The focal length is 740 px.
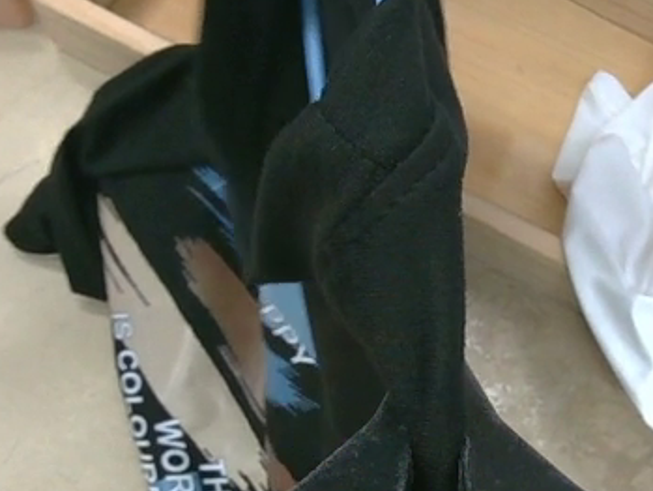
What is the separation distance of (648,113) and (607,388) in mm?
192

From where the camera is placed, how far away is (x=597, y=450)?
0.432m

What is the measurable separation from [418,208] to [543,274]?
36.2 cm

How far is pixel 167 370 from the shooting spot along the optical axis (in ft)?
1.341

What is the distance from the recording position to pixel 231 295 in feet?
1.345

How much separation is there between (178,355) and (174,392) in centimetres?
2.0

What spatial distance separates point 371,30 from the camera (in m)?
0.103

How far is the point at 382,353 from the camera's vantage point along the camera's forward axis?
0.103m

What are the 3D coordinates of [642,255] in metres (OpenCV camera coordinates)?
(0.185, 0.005, 0.411)

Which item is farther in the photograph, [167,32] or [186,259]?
[167,32]

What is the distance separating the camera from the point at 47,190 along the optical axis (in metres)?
0.446

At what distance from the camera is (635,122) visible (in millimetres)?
484

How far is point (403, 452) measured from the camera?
3.63 inches

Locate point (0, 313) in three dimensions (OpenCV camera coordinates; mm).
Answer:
(-186, 41, 455)

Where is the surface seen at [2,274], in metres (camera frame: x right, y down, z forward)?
(-0.188, 0.018, 0.463)

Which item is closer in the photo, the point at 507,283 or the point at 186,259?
the point at 186,259

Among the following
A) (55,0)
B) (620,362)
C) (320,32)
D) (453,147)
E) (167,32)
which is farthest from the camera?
(167,32)

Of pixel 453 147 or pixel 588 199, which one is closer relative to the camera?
pixel 453 147

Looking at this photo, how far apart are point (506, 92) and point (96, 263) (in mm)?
290

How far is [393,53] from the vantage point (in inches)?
4.01

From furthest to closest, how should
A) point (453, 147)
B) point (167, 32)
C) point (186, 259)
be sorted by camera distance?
1. point (167, 32)
2. point (186, 259)
3. point (453, 147)

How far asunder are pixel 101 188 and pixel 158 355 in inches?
3.91

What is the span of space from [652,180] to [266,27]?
1.109 feet
